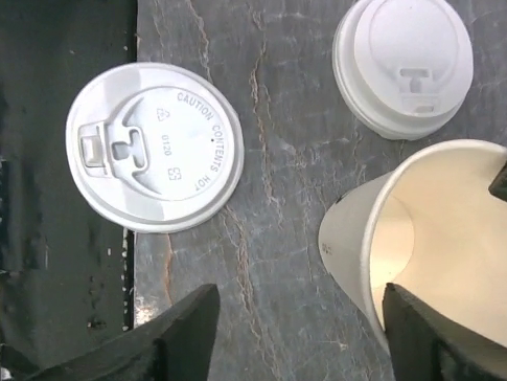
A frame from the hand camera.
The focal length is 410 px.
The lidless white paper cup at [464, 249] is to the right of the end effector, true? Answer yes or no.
Yes
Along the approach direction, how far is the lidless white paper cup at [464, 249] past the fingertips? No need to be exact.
44 millimetres
